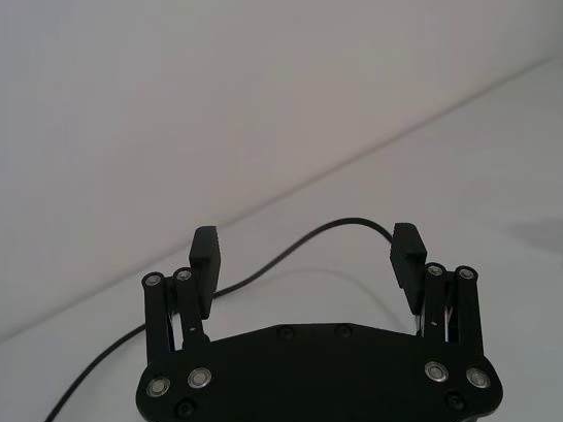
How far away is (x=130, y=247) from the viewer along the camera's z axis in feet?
1.36

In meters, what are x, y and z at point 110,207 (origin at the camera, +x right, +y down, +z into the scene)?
(-0.163, -0.003, 0.391)

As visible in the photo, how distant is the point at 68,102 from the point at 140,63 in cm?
7.0

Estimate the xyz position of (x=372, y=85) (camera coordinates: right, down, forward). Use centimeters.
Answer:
(11.5, -15.8, 50.2)

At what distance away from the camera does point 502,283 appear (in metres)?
0.32

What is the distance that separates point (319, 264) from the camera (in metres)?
0.40

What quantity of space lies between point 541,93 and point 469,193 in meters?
0.31

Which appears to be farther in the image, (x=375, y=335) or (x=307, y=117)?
(x=307, y=117)

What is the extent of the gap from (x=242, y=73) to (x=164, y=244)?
19.5 cm

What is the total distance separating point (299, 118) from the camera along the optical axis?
1.524 feet

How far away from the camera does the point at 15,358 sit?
391mm

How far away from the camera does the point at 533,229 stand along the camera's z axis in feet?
1.18

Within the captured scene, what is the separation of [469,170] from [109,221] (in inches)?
15.68

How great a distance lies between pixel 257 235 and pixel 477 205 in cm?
23.7

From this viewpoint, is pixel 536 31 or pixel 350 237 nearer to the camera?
pixel 350 237

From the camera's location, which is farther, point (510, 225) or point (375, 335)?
point (510, 225)

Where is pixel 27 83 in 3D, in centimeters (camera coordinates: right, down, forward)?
(-20.2, -10.2, 32.2)

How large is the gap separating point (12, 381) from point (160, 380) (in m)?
0.35

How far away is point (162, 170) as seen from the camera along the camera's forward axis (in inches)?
15.91

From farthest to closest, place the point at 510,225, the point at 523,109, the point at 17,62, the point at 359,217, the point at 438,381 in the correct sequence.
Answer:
the point at 523,109 > the point at 359,217 > the point at 510,225 > the point at 17,62 > the point at 438,381

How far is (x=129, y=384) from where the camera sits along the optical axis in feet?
1.10

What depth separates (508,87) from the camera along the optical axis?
25.50 inches

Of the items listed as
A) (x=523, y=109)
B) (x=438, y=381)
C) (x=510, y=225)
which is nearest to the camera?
(x=438, y=381)
